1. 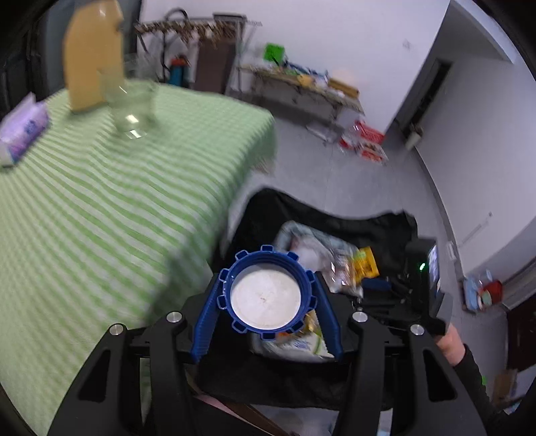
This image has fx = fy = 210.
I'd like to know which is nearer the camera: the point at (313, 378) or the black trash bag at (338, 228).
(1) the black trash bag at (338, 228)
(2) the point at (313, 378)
(2) the point at (313, 378)

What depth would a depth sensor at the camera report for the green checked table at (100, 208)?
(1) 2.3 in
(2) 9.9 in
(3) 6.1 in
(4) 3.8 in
(3) 6.1 in

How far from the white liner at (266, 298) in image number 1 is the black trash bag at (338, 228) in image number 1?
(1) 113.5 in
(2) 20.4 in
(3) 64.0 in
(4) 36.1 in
(2) 20.4 in

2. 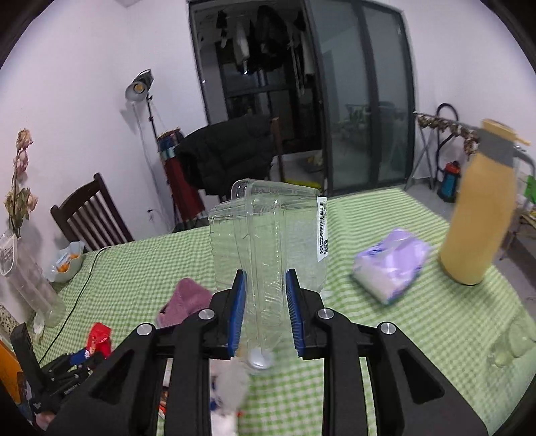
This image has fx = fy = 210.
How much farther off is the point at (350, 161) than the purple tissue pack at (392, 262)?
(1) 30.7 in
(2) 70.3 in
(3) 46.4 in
(2) 70.3 in

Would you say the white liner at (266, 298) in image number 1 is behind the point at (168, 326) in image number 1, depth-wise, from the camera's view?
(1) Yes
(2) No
(1) Yes

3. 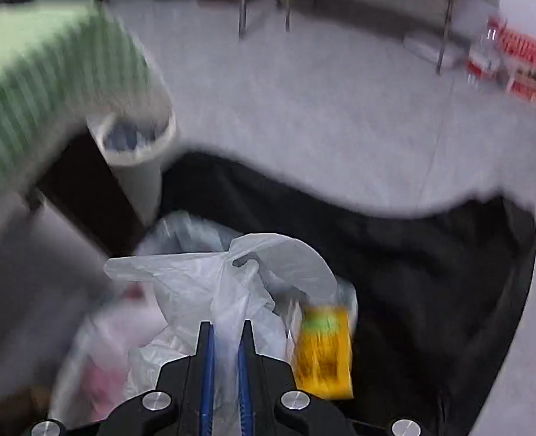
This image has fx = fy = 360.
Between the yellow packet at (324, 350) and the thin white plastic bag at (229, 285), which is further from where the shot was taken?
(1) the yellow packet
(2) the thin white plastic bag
(1) the yellow packet

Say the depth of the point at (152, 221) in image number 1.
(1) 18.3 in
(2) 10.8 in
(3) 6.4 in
(3) 6.4 in

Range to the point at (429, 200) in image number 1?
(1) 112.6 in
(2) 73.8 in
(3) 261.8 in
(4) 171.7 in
(2) 73.8 in

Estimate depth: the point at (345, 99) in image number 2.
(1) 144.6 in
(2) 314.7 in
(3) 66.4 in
(3) 66.4 in

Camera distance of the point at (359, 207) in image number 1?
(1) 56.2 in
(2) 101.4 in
(1) 56.2 in

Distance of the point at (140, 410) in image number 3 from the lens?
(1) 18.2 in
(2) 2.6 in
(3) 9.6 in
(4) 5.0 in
(2) 2.6 in

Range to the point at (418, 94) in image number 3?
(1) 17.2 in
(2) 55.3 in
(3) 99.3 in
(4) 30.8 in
(2) 55.3 in

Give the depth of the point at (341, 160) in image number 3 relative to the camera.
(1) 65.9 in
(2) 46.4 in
(2) 46.4 in

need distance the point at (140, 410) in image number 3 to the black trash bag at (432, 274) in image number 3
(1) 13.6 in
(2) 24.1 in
(1) 13.6 in

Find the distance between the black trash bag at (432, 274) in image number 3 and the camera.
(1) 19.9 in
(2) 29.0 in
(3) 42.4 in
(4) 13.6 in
(4) 13.6 in

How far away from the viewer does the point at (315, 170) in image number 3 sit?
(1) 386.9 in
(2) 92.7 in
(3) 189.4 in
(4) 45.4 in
(4) 45.4 in

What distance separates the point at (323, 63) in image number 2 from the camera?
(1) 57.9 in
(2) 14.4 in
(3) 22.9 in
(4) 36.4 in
(1) 57.9 in

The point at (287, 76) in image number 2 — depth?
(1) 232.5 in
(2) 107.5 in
(2) 107.5 in

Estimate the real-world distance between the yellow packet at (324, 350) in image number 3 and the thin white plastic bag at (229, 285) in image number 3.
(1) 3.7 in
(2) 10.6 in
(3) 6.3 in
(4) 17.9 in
(3) 6.3 in

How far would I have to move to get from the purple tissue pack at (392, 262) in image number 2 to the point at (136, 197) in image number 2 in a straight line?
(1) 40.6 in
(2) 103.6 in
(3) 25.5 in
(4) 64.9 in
(4) 64.9 in

